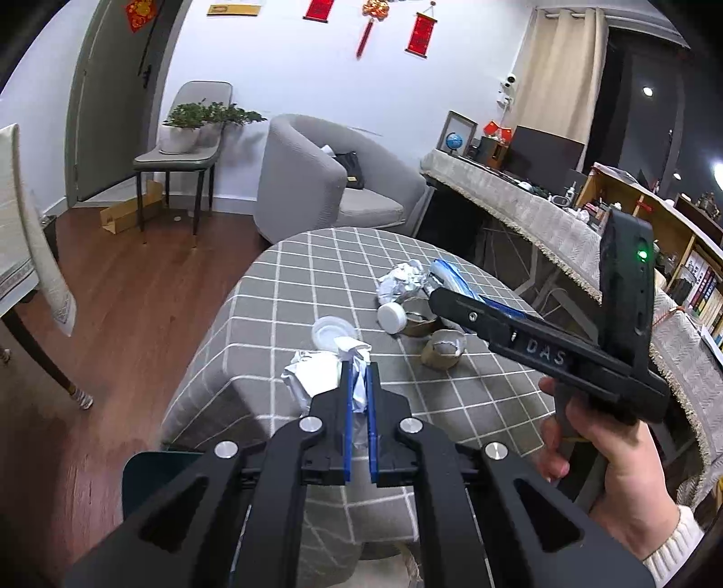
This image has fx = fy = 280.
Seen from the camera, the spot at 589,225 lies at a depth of 81.8cm.
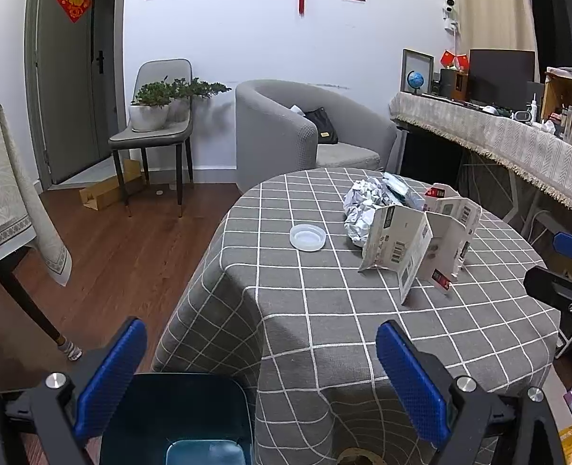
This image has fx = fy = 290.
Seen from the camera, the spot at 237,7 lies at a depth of 130.9cm.
